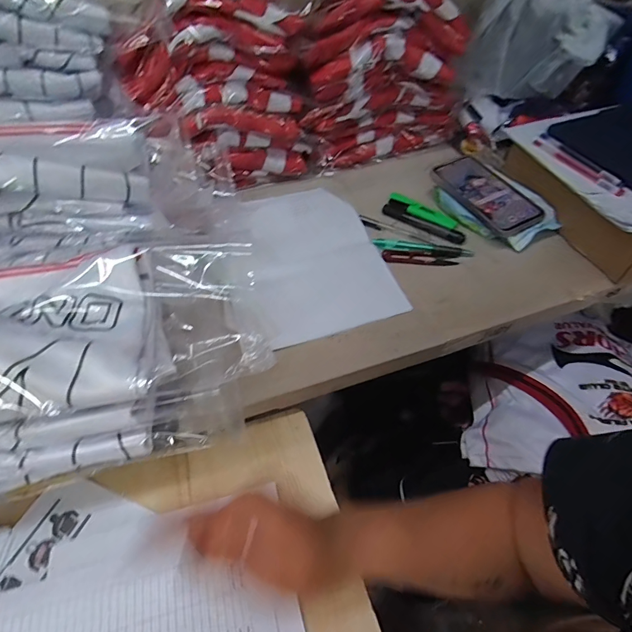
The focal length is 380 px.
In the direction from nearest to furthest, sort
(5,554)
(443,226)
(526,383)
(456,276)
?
(5,554), (456,276), (443,226), (526,383)

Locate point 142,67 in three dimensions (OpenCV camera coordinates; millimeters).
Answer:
(-223, -319, 485)

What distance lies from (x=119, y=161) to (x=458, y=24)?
530 millimetres

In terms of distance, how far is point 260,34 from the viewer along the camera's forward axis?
0.49m

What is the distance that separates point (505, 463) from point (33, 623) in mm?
595

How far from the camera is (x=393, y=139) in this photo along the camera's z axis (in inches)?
26.58

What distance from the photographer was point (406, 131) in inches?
26.46

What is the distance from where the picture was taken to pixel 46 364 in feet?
0.97

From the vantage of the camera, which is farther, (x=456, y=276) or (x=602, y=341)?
(x=602, y=341)

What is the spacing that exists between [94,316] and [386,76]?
555 mm

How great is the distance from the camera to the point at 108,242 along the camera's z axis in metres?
0.43

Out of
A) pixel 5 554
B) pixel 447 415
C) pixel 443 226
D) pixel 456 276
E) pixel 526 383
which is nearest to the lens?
pixel 5 554

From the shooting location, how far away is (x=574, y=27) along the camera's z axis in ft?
1.72

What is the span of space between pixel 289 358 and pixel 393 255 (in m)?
0.21

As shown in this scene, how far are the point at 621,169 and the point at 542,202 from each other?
9.39 inches

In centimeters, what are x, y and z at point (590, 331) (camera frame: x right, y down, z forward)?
(45.5, 2.5, 62.5)

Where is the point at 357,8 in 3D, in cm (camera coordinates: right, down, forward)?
(5.5, -41.4, 50.9)

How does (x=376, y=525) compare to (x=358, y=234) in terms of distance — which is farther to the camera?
(x=358, y=234)

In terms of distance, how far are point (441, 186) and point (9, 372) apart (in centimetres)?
57.4

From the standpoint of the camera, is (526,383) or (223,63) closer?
(223,63)

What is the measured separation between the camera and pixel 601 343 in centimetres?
61.2

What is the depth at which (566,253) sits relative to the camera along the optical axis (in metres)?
0.51

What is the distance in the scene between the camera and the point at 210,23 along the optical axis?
46.7 centimetres
